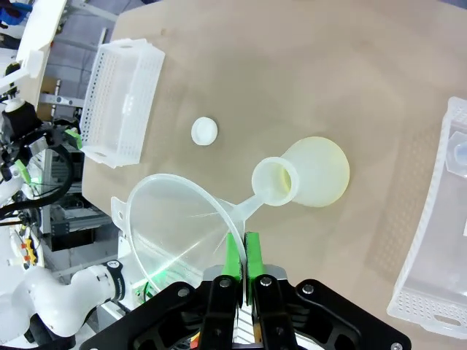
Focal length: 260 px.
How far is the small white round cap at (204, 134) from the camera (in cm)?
50.1
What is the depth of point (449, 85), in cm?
28.1
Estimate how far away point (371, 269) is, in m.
0.35
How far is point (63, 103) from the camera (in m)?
1.28
